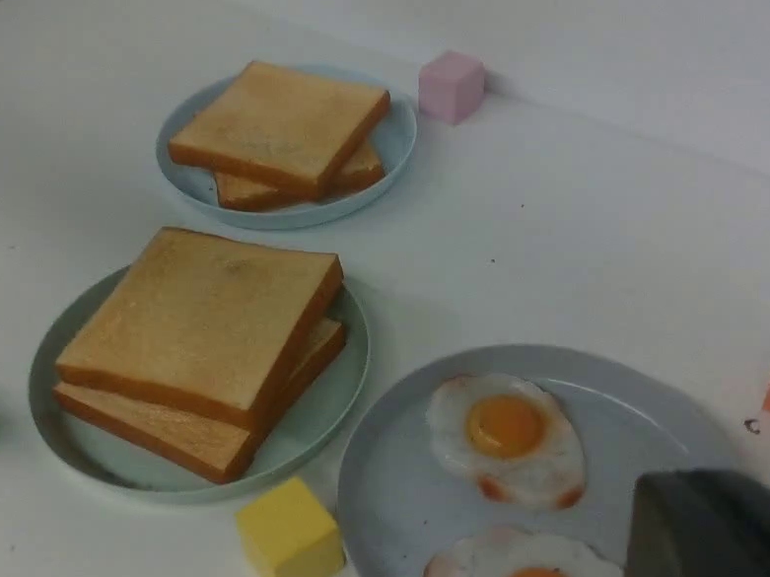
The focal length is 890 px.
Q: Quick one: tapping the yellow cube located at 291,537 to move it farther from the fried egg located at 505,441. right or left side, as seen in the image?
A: right
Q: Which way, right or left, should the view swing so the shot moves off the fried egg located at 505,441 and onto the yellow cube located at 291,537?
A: left
